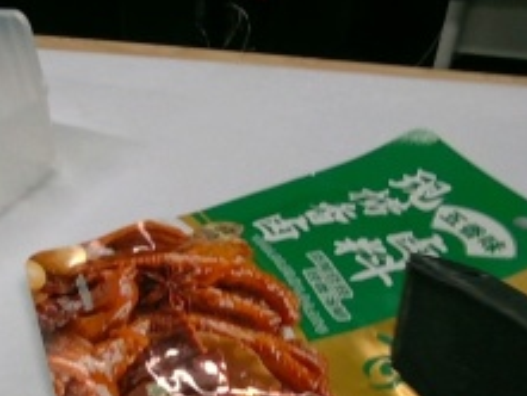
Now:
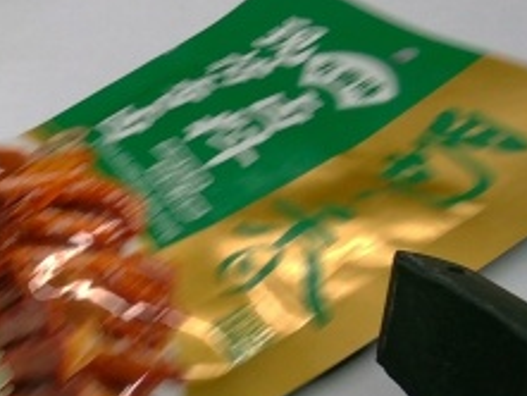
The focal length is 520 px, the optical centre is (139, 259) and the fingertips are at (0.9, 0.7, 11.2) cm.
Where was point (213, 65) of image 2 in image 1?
[352, 194]
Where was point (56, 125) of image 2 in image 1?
[208, 215]
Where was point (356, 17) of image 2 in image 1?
[481, 182]
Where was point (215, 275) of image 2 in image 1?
[361, 372]
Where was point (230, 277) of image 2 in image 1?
[373, 376]
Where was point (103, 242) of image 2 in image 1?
[266, 323]
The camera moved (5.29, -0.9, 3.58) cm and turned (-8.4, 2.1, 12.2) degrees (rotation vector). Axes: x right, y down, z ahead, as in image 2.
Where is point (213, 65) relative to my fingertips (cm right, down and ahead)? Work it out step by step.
Match in image 1: (352, 194)
Lens distortion: small
Corrected for the turn = (352, 194) rotated by (8.4, -2.1, -12.2) degrees = (310, 73)
Shift in x = 310 − 213 = 97 px
Pixels from centre = 310 − 139 = 171 px
Depth = (focal length × move right − pixels from centre × move ahead) ÷ shift = (520 × 5.29 − 171 × 3.58) ÷ 97 = (2750.8 − 612.18) ÷ 97 = 2138.62 ÷ 97 = 22.0 cm
Right of the camera = (x − centre x) × depth ÷ focal length = (213 − 139) × 22.0 ÷ 520 = 3.1 cm
Down from the camera = (y − centre y) × depth ÷ focal length = (65 − 259) × 22.0 ÷ 520 = -8.2 cm
From the fingertips = (right, down, depth) − fingertips = (3.1, -8.2, 22.0) − (0.9, 0.7, 11.2) = (2.2, -8.9, 10.8) cm
Between the fingers? no
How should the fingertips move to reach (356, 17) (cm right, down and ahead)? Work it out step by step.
Match in image 1: (481, 182)
Lens distortion: small
Corrected for the turn = (481, 182) rotated by (8.4, -2.1, -12.2) degrees = (436, 34)
Shift in x = 436 − 356 = 80 px
Pixels from centre = 436 − 139 = 297 px
Depth = (focal length × move right − pixels from centre × move ahead) ÷ shift = (520 × 5.29 − 297 × 3.58) ÷ 80 = (2750.8 − 1063.26) ÷ 80 = 1687.54 ÷ 80 = 21.1 cm
Right of the camera = (x − centre x) × depth ÷ focal length = (356 − 139) × 21.1 ÷ 520 = 8.8 cm
Down from the camera = (y − centre y) × depth ÷ focal length = (17 − 259) × 21.1 ÷ 520 = -9.8 cm
From the fingertips = (right, down, depth) − fingertips = (8.8, -9.8, 21.1) − (0.9, 0.7, 11.2) = (7.9, -10.5, 9.9) cm
Between the fingers? no
